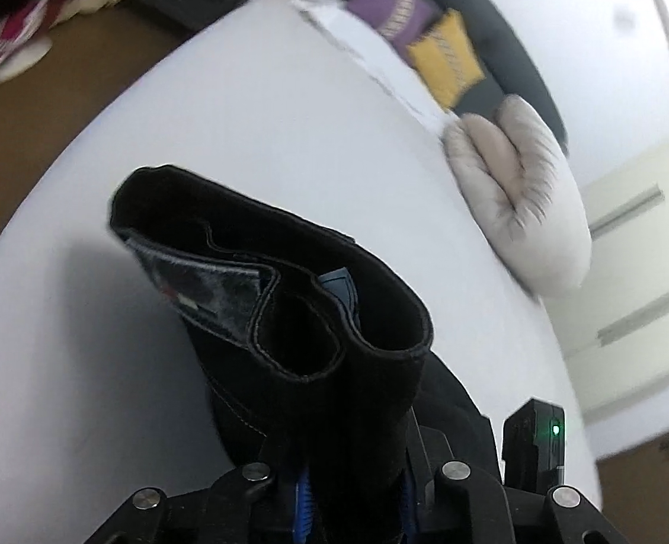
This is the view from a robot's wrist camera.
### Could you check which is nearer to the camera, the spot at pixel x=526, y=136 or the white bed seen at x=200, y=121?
the white bed seen at x=200, y=121

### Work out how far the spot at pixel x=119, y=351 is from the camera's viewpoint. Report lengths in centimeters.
23.2cm

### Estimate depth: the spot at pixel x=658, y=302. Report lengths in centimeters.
210.7cm

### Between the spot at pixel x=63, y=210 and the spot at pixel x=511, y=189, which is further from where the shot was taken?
the spot at pixel x=511, y=189

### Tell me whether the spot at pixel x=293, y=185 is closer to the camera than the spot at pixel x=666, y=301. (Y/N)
Y

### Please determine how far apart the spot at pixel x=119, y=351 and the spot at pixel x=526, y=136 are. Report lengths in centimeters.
144.5cm

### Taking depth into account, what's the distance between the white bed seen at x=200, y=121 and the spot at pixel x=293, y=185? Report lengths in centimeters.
16.3cm

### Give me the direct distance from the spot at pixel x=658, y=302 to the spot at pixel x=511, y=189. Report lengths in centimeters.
220.2cm

